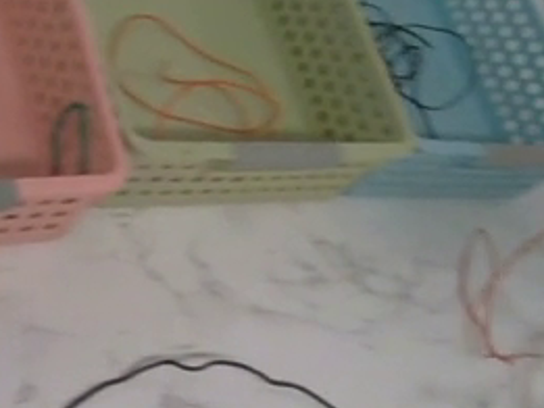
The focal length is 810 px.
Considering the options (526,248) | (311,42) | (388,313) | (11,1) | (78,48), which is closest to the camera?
(78,48)

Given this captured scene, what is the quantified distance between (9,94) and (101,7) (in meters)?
0.118

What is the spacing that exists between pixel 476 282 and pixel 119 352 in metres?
0.312

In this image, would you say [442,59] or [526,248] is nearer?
[526,248]

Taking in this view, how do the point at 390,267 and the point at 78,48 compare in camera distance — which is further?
the point at 390,267

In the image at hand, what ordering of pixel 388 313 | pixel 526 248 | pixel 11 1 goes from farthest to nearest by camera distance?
pixel 526 248, pixel 388 313, pixel 11 1

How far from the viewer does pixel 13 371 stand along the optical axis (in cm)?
41.6

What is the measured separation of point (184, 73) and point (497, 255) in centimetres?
28.8

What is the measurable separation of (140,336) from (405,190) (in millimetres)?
258

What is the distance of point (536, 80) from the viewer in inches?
28.75

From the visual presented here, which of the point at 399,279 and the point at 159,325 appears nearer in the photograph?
the point at 159,325

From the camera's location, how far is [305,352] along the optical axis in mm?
530

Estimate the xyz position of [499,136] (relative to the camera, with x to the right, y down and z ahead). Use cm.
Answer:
(18.9, -5.5, 75.2)

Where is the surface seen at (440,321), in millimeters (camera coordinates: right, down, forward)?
(119, 86, 612)

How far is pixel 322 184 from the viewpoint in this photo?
0.575 metres

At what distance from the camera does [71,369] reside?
0.435 m

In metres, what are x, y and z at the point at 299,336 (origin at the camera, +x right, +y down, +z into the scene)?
(0.017, 0.086, 0.535)

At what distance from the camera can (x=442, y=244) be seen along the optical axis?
0.656 meters

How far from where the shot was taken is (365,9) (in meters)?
0.756

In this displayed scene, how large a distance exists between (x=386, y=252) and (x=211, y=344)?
179 mm

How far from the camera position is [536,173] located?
0.682 m

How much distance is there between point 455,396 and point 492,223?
0.175 metres

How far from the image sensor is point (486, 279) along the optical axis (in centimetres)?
66.3
